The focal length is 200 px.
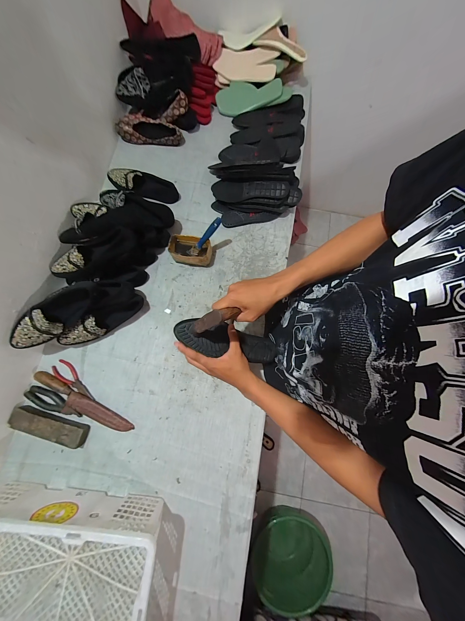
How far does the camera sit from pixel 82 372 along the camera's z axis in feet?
2.009

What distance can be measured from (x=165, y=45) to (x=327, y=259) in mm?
993

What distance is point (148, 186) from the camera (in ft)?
2.320

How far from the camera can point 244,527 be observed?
0.532m

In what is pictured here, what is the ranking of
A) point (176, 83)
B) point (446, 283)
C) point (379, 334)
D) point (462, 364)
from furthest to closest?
point (176, 83)
point (379, 334)
point (446, 283)
point (462, 364)

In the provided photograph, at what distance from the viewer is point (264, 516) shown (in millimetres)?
1164

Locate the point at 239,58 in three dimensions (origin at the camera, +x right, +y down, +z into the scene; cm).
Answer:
(2.6, -97.3, 79.2)

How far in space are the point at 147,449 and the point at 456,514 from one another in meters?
0.629

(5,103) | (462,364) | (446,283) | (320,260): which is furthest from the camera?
(5,103)

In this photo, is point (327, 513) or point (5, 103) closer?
point (5, 103)

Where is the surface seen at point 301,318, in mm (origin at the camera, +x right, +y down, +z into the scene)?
(130, 15, 385)

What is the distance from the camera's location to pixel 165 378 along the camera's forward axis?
612 mm

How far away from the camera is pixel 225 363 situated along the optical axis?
0.421m

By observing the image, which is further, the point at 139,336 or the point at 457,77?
the point at 457,77

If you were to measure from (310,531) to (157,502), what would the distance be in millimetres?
1224

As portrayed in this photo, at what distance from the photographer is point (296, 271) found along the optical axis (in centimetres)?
38.3

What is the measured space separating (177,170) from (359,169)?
4.153 ft

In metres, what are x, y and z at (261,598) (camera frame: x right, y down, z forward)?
(0.145, 1.436, 1.024)

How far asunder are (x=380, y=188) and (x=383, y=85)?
617 mm

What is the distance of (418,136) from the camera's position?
1211mm

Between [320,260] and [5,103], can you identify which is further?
[5,103]

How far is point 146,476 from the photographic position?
562mm

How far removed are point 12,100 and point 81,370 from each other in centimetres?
66.1
